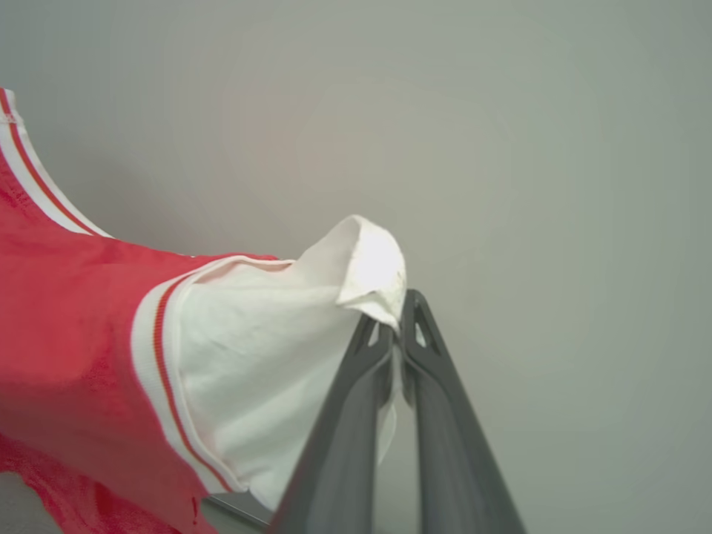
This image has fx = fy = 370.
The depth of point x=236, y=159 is 27.9 cm.
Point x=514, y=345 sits 27.4 cm from the camera.
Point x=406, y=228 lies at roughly 26.8 cm from the camera.
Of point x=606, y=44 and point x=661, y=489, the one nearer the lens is point x=606, y=44.
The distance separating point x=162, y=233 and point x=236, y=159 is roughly 11.5 cm.
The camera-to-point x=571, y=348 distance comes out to 26.1 cm.
